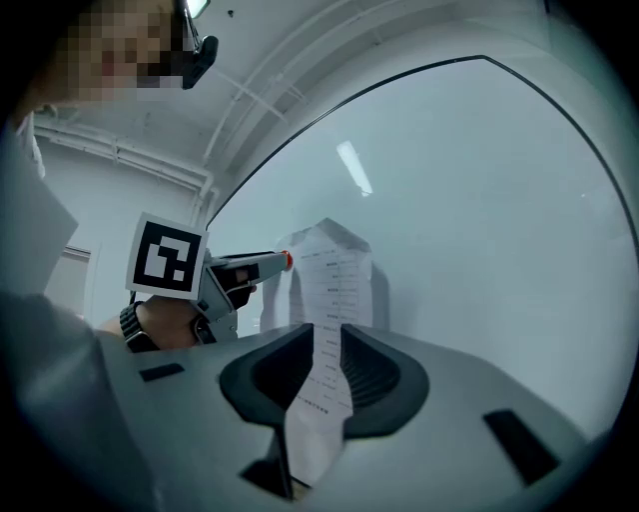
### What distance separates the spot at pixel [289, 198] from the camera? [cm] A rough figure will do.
Seen from the camera, the spot at pixel [289, 198] lies at a depth of 28 centimetres.

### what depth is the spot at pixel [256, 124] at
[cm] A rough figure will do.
The depth of the spot at pixel [256, 124] is 137 centimetres.

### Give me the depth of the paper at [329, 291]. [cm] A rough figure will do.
The range from the camera to the paper at [329, 291] is 19 centimetres.

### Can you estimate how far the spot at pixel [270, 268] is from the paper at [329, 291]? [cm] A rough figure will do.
Taking depth into account, the paper at [329, 291] and the spot at pixel [270, 268] are 9 centimetres apart.

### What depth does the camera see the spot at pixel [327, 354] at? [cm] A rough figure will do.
The distance between the lens and the spot at pixel [327, 354] is 17 centimetres.

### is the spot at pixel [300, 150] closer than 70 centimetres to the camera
yes

